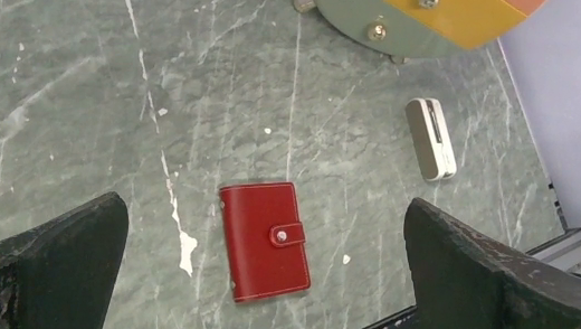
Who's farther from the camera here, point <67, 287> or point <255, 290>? It would be point <255, 290>.
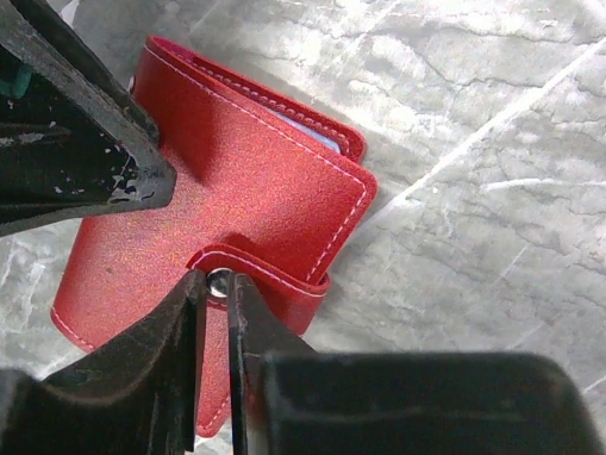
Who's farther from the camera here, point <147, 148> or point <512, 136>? It would be point <512, 136>.
